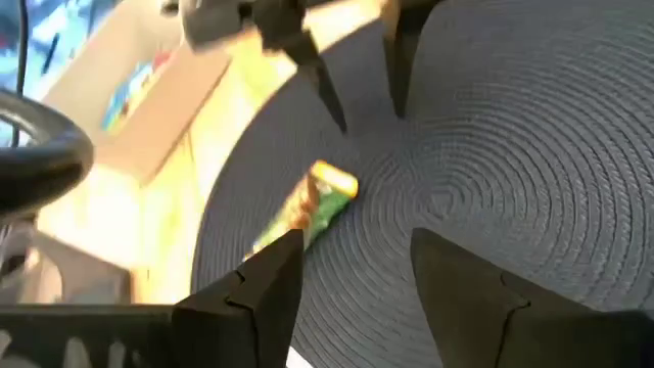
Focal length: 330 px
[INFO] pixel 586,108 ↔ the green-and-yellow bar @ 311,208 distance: 168 millimeters
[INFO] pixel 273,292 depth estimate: 71 millimeters
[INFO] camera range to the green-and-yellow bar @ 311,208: 213 millimeters
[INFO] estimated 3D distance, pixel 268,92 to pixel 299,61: 128 millimeters
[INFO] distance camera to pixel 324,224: 215 millimeters
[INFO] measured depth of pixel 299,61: 193 millimeters
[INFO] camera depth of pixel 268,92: 313 millimeters
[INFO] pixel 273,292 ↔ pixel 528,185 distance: 163 millimeters
